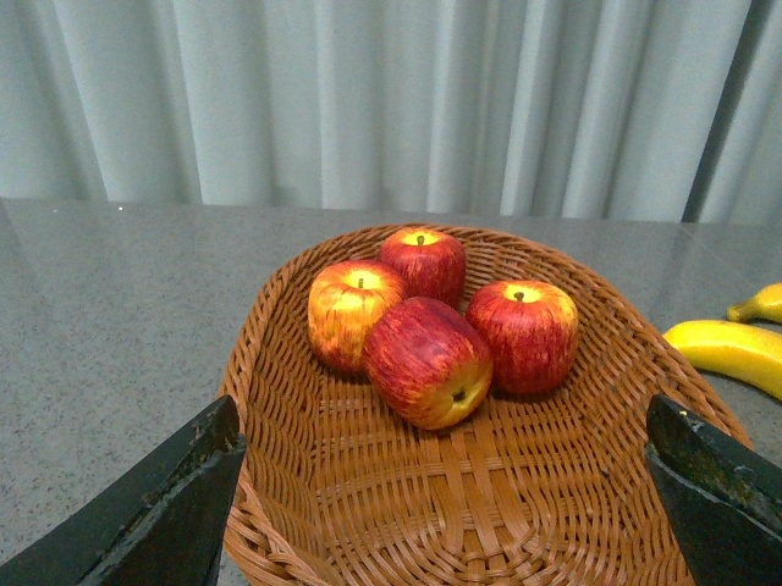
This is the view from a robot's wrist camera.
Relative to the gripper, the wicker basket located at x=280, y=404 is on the left.
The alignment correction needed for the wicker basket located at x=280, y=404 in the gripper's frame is 7cm left and 11cm down.
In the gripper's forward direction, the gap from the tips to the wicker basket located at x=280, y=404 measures 13cm.
